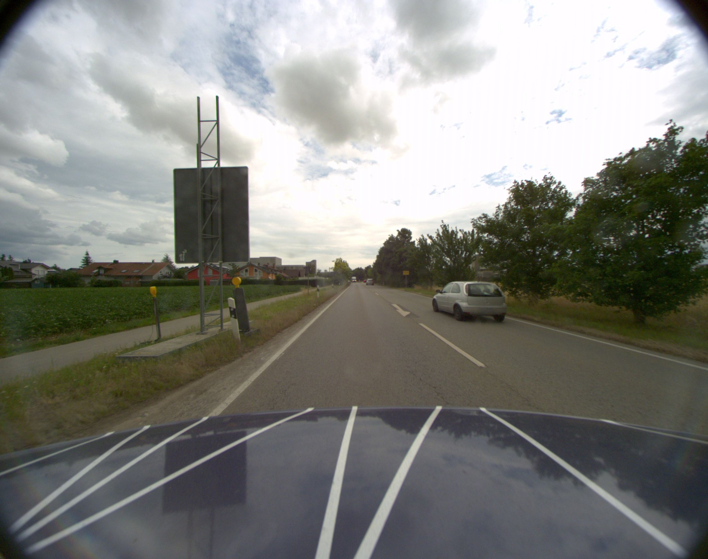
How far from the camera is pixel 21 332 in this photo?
7.35 m

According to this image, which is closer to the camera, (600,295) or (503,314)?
(503,314)

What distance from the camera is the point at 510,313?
6.73m

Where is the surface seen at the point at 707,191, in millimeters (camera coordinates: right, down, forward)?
(9622, -2477, 6794)

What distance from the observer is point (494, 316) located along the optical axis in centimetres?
681

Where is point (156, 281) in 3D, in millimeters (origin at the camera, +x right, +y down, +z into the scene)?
(-46173, -96, 57858)

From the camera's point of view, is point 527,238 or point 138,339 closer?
point 138,339

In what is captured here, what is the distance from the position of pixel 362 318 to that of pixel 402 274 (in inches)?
1319

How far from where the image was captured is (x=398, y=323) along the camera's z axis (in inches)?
352

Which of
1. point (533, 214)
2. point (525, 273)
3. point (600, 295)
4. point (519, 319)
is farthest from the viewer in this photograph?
point (525, 273)

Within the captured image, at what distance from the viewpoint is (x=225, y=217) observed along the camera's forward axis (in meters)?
6.39

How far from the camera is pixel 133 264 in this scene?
66041mm

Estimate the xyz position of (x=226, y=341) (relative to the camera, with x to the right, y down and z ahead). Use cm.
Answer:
(-293, 133, 562)

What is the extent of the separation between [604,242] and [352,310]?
9.86 metres

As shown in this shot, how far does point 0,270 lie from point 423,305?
323ft

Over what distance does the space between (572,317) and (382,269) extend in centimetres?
5243

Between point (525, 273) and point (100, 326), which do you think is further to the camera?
point (525, 273)

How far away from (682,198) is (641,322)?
386 centimetres

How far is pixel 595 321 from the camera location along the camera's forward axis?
8.49m

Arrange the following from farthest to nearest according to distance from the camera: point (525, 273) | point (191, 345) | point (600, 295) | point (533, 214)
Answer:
point (525, 273)
point (533, 214)
point (600, 295)
point (191, 345)

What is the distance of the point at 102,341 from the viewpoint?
26.5 ft

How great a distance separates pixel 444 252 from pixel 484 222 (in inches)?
347

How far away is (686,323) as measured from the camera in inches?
348
